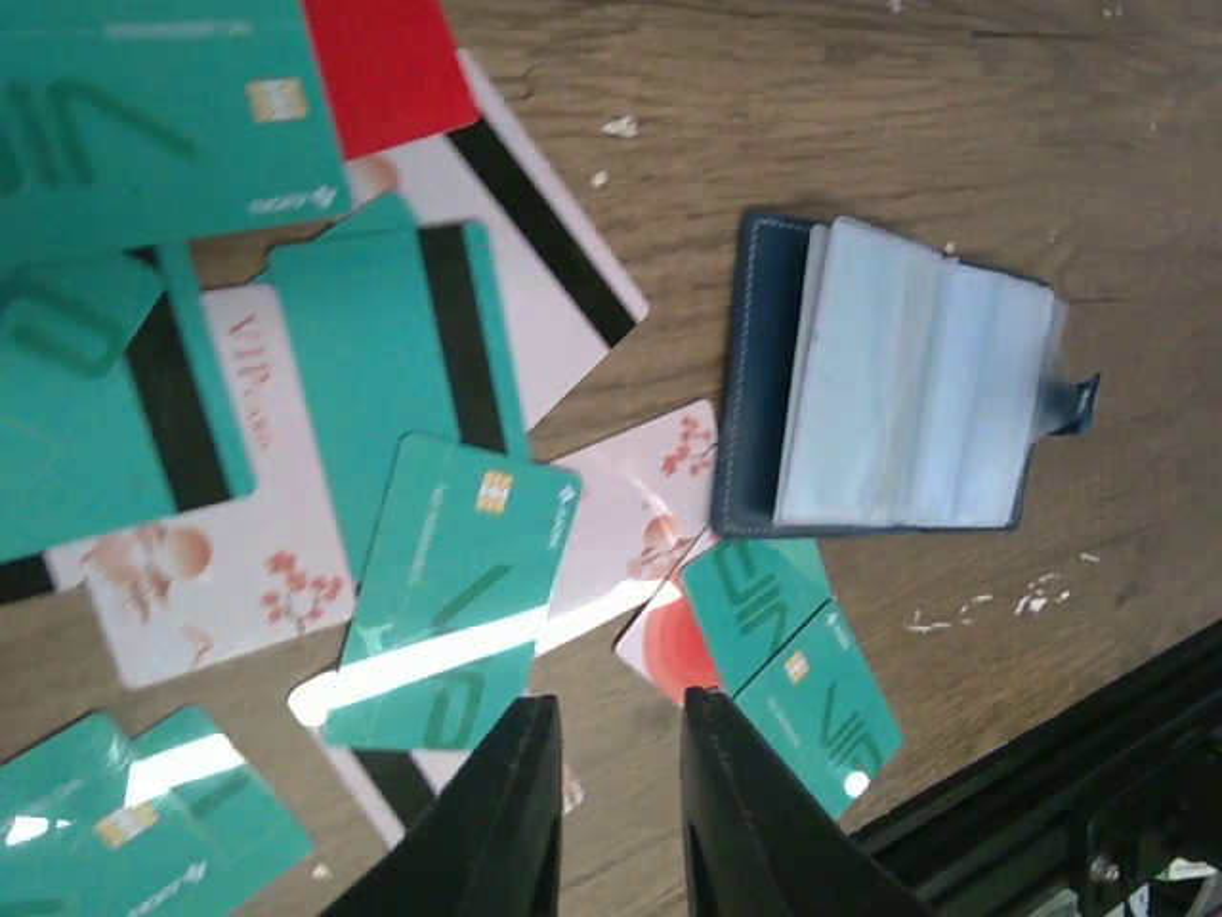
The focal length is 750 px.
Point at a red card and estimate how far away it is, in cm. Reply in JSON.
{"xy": [396, 85], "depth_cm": 18.0}
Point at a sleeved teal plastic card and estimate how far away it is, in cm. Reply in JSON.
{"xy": [121, 434], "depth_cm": 16.4}
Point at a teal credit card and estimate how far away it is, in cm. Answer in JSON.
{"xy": [472, 526], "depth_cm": 20.5}
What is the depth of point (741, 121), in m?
0.23
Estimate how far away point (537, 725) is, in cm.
8.2
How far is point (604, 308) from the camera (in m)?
0.22
